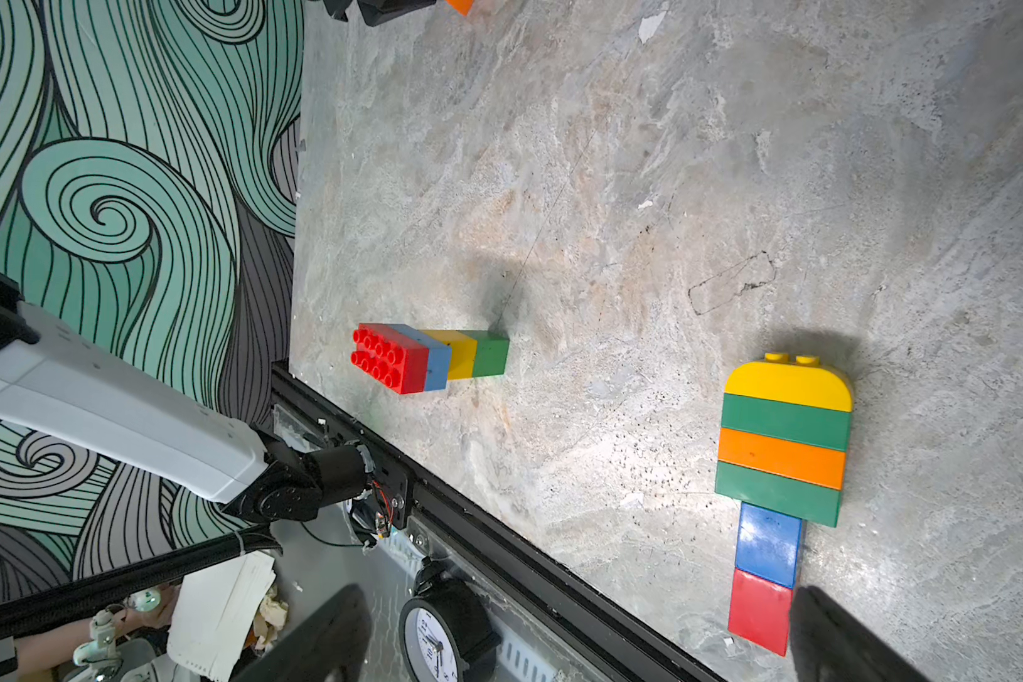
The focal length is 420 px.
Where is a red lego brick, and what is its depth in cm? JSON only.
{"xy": [760, 602], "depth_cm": 24.4}
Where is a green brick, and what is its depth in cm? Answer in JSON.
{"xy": [803, 500], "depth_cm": 22.8}
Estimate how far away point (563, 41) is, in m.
0.34
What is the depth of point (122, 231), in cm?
54.2
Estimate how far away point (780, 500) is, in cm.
23.5
